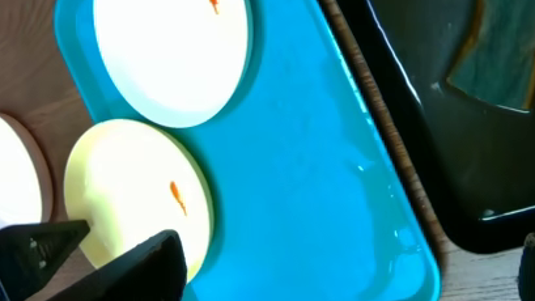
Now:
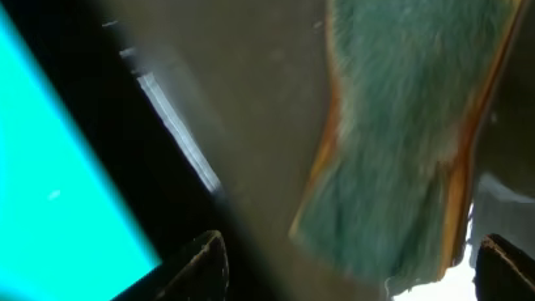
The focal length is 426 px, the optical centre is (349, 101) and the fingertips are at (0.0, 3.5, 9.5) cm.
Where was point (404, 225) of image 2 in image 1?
[510, 75]
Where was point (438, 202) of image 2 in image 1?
[528, 66]
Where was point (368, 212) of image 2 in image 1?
[493, 67]
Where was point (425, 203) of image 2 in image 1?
[522, 66]
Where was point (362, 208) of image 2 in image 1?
[490, 66]
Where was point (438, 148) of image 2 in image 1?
[531, 40]
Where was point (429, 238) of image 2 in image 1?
[522, 84]
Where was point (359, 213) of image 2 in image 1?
[487, 68]
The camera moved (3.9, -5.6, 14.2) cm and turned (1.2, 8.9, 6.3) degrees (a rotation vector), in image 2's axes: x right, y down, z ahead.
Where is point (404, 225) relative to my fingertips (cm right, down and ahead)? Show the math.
Same point in image 1: (510, 75)
Lens distortion: small
Without the rotation = (510, 75) rotated by (-1.2, -8.9, -6.3) degrees = (435, 72)
Disparity in y = 72 - 225 = -153 px
Pixels from centre = 72 - 101 = -29 px
Depth = (focal length · move down - pixels from centre · move ahead) / disparity = (426 · (-5.6) - (-29) · 14.2) / (-153) = (-2385.6 - (-411.8)) / (-153) = -1973.8 / (-153) = 12.9 cm
Right of the camera = (x - centre x) · depth / focal length = (404 - 349) · 12.9 / 426 = 1.7 cm
Down from the camera = (y - centre y) · depth / focal length = (225 - 101) · 12.9 / 426 = 3.8 cm
From the fingertips = (right, down, depth) - fingertips = (1.7, 3.8, 12.9) - (0.0, 3.5, 9.5) = (1.7, 0.3, 3.4) cm
Between the fingers? no
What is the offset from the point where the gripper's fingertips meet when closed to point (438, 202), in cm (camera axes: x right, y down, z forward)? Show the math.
Same point in image 1: (528, 66)
Lens distortion: small
Without the rotation = (528, 66) rotated by (-1.2, -8.9, -6.3) degrees = (450, 62)
Disparity in y = 62 - 202 = -140 px
Pixels from centre = 62 - 101 = -39 px
Depth = (focal length · move down - pixels from centre · move ahead) / disparity = (426 · (-5.6) - (-39) · 14.2) / (-140) = (-2385.6 - (-553.8)) / (-140) = -1831.8 / (-140) = 13.1 cm
Right of the camera = (x - centre x) · depth / focal length = (438 - 349) · 13.1 / 426 = 2.7 cm
Down from the camera = (y - centre y) · depth / focal length = (202 - 101) · 13.1 / 426 = 3.1 cm
From the fingertips = (right, down, depth) - fingertips = (2.7, 3.1, 13.1) - (0.0, 3.5, 9.5) = (2.7, -0.4, 3.6) cm
Between the fingers? no
